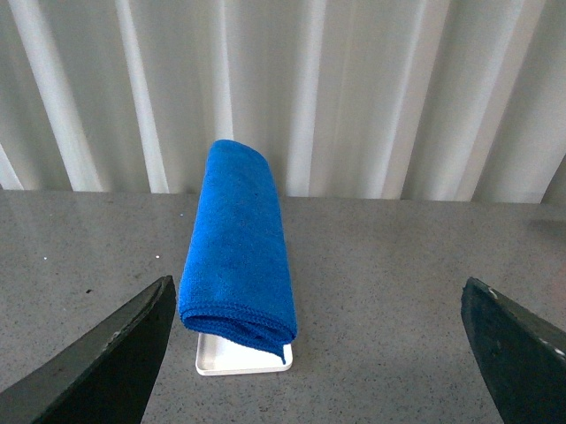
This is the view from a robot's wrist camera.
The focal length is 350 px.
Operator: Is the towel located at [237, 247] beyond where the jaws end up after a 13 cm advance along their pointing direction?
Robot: Yes.
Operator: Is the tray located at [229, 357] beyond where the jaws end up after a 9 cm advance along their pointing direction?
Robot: Yes.
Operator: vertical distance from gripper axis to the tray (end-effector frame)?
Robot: Down: 26.4 cm.
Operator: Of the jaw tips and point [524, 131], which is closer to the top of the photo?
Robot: Point [524, 131].
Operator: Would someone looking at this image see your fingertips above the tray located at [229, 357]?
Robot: Yes.
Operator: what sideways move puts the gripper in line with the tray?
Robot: Left: 6.8 cm.
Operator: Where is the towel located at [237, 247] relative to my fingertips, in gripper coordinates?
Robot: Left: 5.1 cm, down: 12.3 cm, forward: 19.8 cm.
